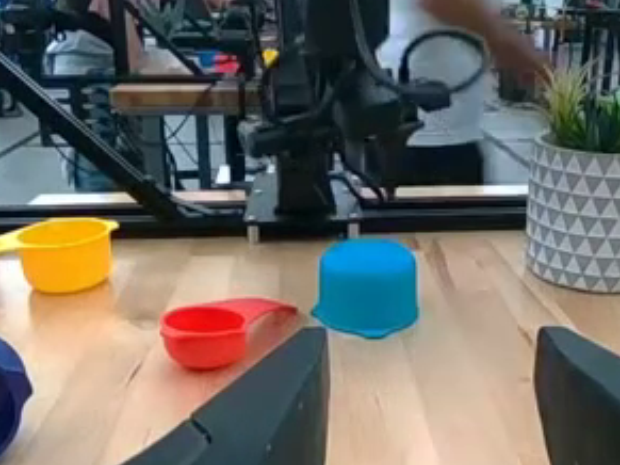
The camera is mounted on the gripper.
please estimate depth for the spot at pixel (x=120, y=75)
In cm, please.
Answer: Depth: 214.8 centimetres.
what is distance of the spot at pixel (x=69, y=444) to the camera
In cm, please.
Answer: Depth: 41.4 centimetres.
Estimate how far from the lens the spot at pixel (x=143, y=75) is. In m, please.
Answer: 2.163 metres.
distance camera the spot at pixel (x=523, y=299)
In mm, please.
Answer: Close to 585 millimetres.
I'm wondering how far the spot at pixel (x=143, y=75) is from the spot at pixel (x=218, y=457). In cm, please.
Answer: That's roughly 221.0 centimetres.
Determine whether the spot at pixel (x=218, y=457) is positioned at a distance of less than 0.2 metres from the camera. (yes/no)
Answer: Yes
